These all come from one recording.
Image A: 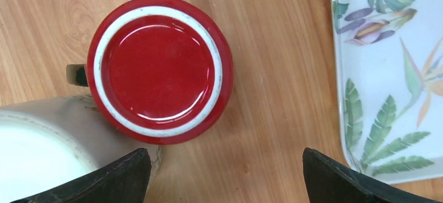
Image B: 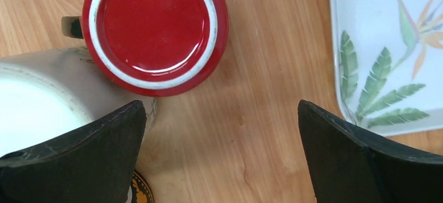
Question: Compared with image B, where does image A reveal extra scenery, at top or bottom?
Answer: top

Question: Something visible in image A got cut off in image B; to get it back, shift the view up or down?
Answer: up

